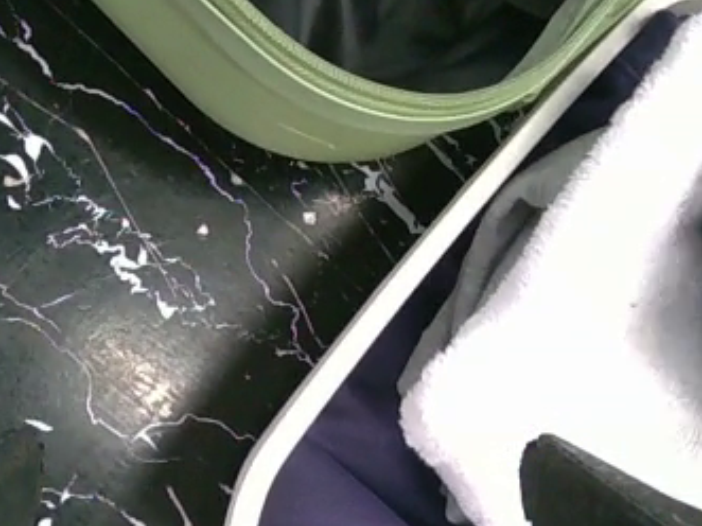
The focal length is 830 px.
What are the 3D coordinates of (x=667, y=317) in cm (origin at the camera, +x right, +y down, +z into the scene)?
(11.3, 2.0, 30.6)

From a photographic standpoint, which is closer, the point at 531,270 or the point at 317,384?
the point at 317,384

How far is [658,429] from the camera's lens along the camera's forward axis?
294 mm

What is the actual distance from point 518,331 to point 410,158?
0.135 m

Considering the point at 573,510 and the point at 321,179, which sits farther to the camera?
the point at 321,179

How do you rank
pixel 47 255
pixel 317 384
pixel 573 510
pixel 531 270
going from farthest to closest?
pixel 47 255
pixel 531 270
pixel 317 384
pixel 573 510

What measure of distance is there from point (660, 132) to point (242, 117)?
5.92 inches

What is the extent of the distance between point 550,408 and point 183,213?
0.165 m

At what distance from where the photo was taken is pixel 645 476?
11.34 inches

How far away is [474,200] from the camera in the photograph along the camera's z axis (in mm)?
303

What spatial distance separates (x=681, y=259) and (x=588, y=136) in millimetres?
57

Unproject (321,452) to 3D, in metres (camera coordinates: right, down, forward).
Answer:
(-0.011, 0.071, 0.303)

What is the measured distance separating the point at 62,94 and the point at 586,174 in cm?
20.2

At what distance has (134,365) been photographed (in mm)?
323

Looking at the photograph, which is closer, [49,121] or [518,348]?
[518,348]

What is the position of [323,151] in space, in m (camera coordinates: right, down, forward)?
(-0.010, -0.039, 0.302)

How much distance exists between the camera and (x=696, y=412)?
295 millimetres

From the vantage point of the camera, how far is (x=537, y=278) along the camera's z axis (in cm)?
28.9

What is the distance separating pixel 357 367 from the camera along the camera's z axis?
1.092 feet

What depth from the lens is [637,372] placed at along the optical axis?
0.298m

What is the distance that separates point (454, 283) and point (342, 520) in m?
0.110

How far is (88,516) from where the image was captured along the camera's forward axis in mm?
305

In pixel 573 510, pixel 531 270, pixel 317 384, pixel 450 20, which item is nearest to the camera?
pixel 573 510
